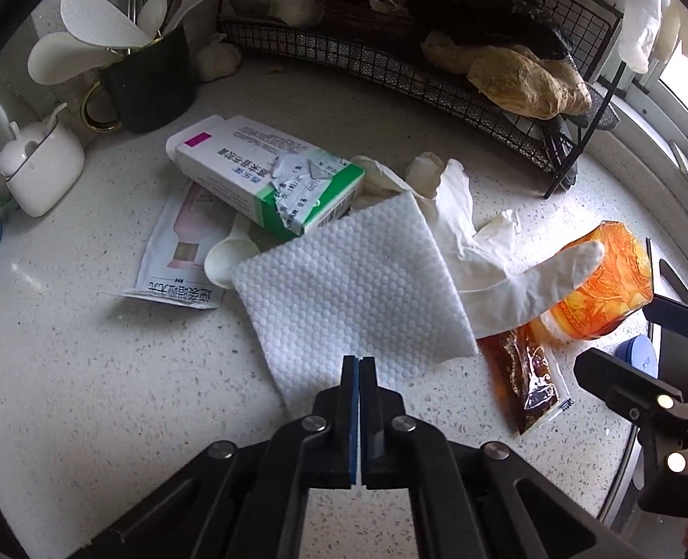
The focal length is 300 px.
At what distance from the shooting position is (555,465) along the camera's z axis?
0.12 metres

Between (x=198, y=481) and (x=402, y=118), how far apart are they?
0.921 feet

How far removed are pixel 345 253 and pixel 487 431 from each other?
0.412ft

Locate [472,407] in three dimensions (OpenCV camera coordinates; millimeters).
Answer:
(70, 71, 142)

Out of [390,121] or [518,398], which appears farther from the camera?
[390,121]

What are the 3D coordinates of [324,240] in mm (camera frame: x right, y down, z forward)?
(-10, -19, 147)

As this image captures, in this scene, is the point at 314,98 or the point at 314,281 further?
the point at 314,98

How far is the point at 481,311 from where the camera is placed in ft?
0.47

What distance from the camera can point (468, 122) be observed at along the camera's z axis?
0.736 ft

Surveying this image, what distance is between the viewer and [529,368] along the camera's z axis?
0.465 feet

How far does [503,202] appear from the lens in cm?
20.4

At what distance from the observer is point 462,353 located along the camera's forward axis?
139 millimetres

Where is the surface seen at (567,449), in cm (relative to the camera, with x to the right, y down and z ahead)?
(14.3, 11.0, 12.7)

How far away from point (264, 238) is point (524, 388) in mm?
178

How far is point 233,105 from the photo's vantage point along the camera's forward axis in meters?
0.24

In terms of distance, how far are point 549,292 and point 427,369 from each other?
0.07m

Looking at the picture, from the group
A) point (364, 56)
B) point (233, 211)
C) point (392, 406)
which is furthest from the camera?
point (364, 56)

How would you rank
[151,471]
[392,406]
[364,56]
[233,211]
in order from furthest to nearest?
[364,56], [233,211], [151,471], [392,406]

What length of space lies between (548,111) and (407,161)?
0.12 meters

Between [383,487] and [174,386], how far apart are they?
0.13m

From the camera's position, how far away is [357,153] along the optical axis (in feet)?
0.70

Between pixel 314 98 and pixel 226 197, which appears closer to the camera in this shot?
pixel 226 197

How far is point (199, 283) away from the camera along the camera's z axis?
0.17 m
